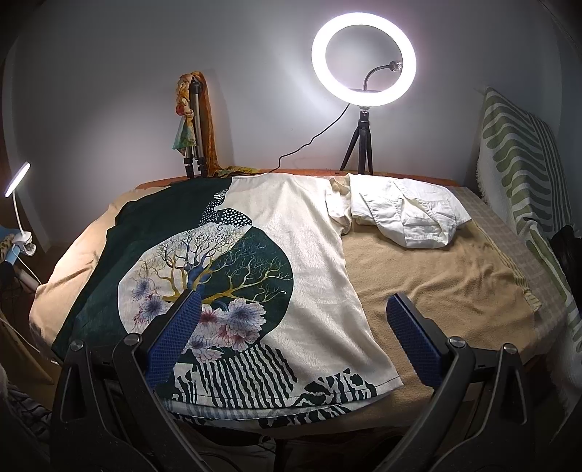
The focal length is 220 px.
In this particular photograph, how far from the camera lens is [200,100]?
510 mm

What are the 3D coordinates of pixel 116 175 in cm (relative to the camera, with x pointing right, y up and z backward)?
(-68.9, 21.2, -66.6)

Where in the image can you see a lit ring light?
(363,60)

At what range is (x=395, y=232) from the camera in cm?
35.5

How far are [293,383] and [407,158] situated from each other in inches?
28.05

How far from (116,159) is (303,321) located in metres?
0.862

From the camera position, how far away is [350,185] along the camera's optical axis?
0.463 m

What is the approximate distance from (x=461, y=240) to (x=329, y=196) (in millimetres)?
307

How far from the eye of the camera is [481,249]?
0.326 metres

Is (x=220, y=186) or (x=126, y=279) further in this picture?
(x=220, y=186)

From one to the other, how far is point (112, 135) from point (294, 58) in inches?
26.82

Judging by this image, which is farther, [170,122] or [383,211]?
[170,122]

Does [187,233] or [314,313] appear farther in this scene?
[187,233]

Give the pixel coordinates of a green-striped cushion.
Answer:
[523, 174]

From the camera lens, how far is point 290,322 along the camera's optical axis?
0.244m

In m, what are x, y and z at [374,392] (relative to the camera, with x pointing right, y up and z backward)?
(0.081, -0.161, -0.165)

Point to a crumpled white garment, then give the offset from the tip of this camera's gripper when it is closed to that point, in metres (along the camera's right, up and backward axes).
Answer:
(411, 214), offset (0.232, 0.066, -0.262)

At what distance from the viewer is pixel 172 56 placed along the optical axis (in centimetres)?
44.0

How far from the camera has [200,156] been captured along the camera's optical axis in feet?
1.944

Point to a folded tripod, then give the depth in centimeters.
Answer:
(197, 115), 52.3 centimeters

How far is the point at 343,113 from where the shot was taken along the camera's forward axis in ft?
1.845
